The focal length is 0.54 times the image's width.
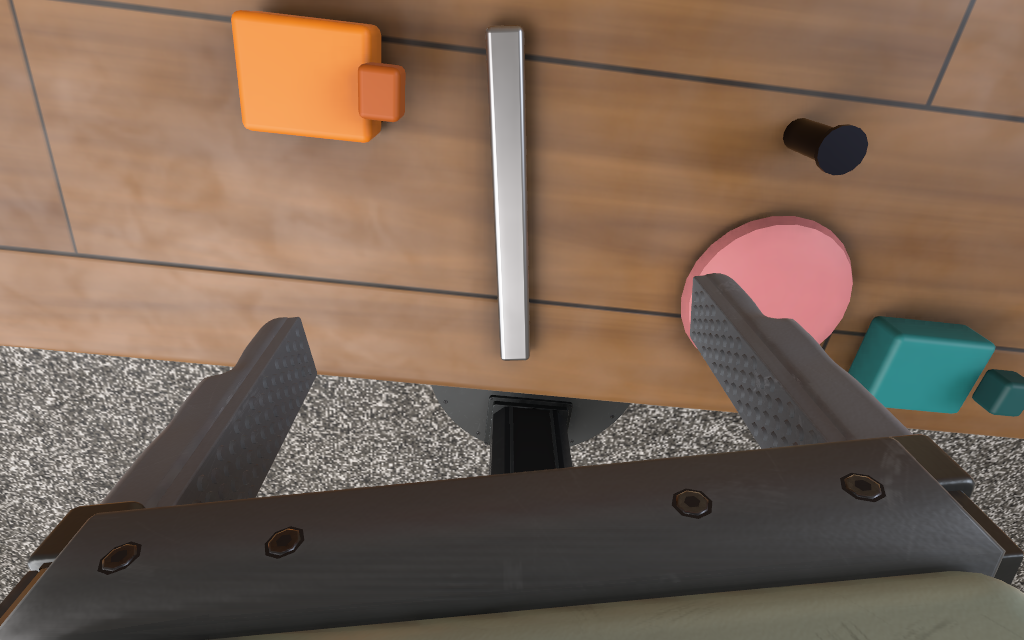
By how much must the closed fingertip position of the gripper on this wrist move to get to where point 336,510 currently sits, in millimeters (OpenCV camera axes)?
(-19, 23, -90)

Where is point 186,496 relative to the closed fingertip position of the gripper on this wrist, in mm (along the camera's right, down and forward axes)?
(-54, 30, -64)

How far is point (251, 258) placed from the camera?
320 millimetres

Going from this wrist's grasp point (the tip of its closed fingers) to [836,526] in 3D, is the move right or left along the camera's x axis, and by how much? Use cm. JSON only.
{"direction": "right", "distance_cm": 4.1}

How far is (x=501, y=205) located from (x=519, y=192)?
12 mm

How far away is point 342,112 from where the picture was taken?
0.26 m

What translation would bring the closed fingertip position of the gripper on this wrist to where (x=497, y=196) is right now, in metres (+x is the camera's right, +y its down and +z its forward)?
(-0.004, -0.066, 0.129)

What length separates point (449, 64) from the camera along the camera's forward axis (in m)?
0.27

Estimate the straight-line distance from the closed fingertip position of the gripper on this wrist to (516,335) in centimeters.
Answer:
16.7

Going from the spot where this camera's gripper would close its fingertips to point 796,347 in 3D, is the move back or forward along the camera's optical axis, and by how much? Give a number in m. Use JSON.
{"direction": "back", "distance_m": 0.044}

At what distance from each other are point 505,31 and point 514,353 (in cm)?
17.1

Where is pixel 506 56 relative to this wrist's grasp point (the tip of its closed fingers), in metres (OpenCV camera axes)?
(0.001, -0.124, 0.098)

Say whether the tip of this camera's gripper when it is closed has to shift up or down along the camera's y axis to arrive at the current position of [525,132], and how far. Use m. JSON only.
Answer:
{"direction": "up", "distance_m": 0.095}

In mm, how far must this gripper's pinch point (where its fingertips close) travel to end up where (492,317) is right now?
175

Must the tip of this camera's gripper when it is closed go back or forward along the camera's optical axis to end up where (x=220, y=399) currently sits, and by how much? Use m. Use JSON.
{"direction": "back", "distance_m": 0.041}

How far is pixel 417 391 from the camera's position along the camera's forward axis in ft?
4.56

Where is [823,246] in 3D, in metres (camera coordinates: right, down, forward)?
(0.169, -0.040, 0.305)

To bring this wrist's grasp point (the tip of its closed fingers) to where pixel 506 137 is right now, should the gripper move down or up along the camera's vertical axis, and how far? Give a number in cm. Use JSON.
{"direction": "up", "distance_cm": 9.2}

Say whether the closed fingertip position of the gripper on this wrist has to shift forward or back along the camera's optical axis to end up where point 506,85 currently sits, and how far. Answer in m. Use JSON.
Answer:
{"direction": "forward", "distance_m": 0.104}

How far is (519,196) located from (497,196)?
0.01 metres
